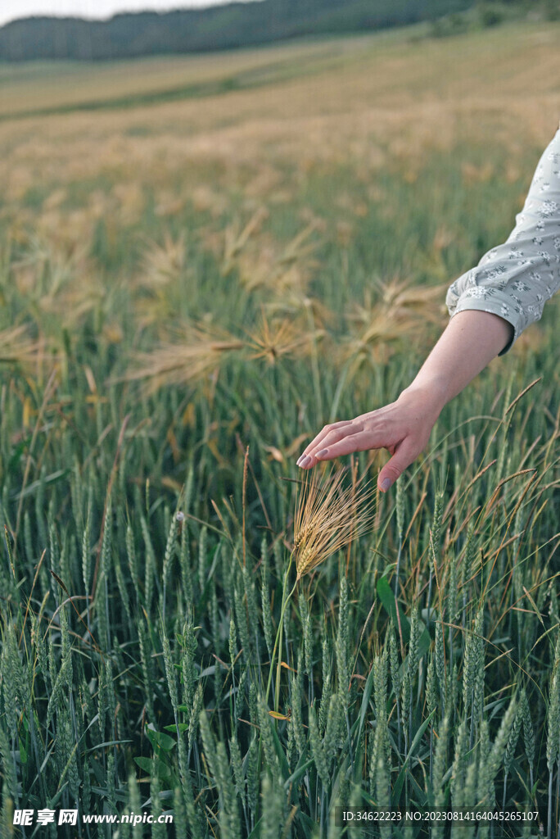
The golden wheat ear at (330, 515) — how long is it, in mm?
149 mm.
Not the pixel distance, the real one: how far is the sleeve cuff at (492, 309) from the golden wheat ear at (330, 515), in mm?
358 mm.
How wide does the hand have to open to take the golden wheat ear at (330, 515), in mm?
92 mm.
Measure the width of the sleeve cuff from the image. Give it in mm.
94 mm.
